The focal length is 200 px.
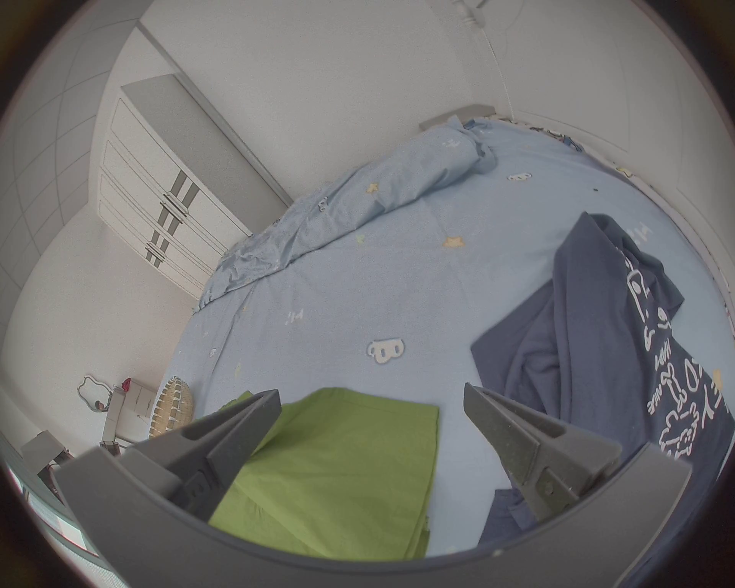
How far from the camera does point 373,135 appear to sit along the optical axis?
1092 millimetres

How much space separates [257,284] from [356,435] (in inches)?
23.44

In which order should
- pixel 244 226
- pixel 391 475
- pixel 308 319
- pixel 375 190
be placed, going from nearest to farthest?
1. pixel 391 475
2. pixel 308 319
3. pixel 375 190
4. pixel 244 226

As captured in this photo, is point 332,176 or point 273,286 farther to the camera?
point 332,176

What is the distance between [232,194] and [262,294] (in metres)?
1.018

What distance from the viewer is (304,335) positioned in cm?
34.7

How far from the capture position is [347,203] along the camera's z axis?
0.498 meters

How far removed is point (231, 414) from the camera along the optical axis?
0.193ft

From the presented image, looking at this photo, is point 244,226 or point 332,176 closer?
point 244,226

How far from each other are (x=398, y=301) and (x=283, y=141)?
1.524m

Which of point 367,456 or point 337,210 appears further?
point 337,210

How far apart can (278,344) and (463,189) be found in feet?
1.638

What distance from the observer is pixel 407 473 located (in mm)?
146

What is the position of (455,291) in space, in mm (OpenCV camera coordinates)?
(116, -4, 245)

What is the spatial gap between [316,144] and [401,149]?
101.9cm

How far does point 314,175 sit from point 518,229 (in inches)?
58.91

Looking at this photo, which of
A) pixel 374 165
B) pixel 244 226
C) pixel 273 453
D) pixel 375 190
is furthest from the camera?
pixel 244 226

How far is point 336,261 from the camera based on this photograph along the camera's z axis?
0.440 meters

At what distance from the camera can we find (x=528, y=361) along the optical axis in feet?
0.481

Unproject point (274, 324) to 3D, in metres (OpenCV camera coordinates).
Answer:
(-0.207, 0.068, 0.421)

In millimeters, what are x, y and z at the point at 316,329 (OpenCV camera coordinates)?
(-88, 60, 340)

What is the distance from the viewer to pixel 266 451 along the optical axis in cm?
20.8

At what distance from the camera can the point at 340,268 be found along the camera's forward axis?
0.417 m
